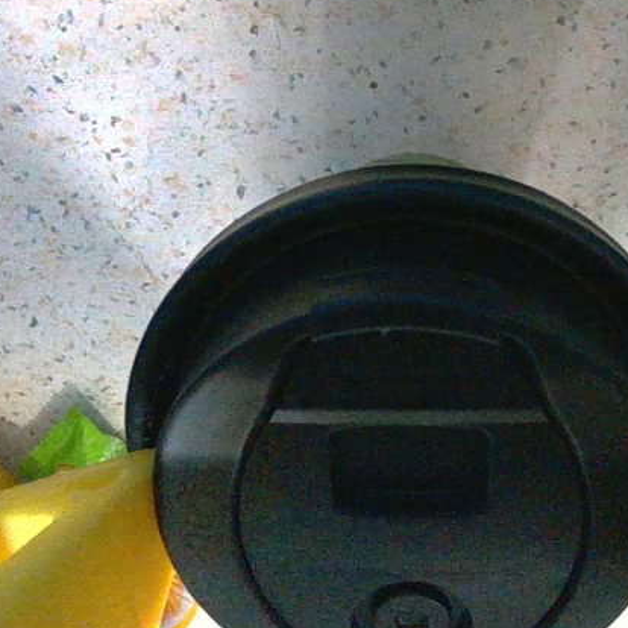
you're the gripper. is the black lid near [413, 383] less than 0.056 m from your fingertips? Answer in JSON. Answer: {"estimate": true}
